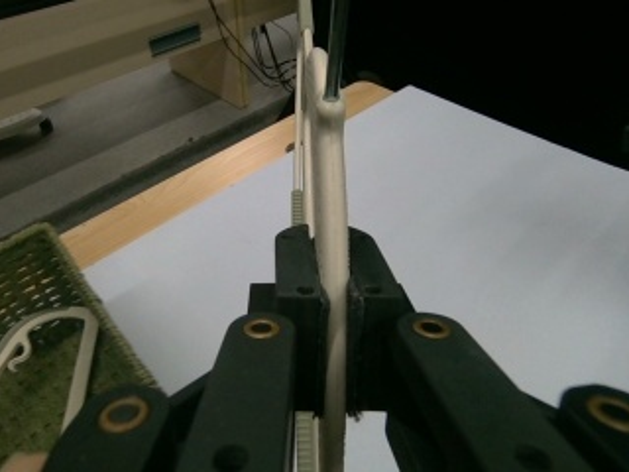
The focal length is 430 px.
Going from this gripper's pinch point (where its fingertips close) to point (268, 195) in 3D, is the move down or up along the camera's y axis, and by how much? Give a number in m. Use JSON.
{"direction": "up", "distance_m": 0.059}

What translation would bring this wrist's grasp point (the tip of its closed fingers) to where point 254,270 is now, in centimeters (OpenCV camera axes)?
(-6.5, 3.0, 34.8)

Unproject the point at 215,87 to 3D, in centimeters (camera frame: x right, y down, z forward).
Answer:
(-45.5, -67.7, 191.1)

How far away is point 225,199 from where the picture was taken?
54.1 cm

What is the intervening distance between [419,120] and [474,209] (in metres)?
0.207

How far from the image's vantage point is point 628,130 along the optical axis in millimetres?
420

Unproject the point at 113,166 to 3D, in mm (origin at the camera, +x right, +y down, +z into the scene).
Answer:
(-763, -264, 1549)

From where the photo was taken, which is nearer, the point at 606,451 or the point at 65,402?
the point at 606,451

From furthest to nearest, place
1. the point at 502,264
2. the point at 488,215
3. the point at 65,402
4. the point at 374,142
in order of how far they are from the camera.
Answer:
the point at 374,142 → the point at 488,215 → the point at 502,264 → the point at 65,402

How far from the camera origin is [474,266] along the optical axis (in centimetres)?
47.7

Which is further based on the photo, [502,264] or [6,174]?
[6,174]

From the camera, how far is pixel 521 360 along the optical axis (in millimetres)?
400

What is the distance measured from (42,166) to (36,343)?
1457 millimetres

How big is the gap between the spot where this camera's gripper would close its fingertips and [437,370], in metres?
0.057

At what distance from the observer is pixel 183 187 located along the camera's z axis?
579 millimetres

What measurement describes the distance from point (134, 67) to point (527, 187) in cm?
135.5

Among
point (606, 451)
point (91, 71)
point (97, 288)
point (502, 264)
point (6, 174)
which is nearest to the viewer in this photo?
point (606, 451)

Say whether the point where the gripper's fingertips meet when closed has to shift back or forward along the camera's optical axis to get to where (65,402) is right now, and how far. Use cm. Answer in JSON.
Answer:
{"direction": "forward", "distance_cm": 23.0}

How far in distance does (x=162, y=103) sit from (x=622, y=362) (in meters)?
1.908

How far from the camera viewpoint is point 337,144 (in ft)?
0.281

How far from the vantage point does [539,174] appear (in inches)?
23.34

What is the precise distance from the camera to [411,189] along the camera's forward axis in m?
0.566

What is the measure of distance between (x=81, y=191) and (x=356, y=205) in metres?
1.267

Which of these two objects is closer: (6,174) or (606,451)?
(606,451)

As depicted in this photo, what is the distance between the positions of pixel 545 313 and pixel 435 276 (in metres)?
0.107

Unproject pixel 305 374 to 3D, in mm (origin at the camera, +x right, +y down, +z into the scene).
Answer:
(-2, 26, 79)

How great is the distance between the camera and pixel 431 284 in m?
0.458
